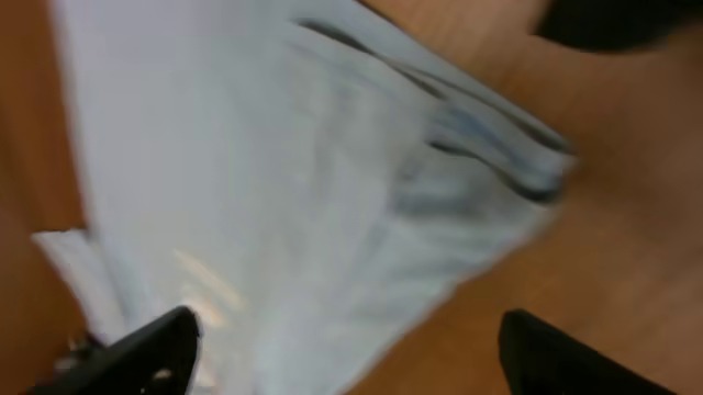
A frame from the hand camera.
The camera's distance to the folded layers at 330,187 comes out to 20.1 cm.
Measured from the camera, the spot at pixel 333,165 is 19.3 cm away.
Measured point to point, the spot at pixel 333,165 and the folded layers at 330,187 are 1.4 cm apart.
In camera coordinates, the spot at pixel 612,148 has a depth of 12.6 cm.
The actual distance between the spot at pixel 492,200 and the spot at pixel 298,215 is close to 11.8 cm.
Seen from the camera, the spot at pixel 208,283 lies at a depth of 32.7 cm.
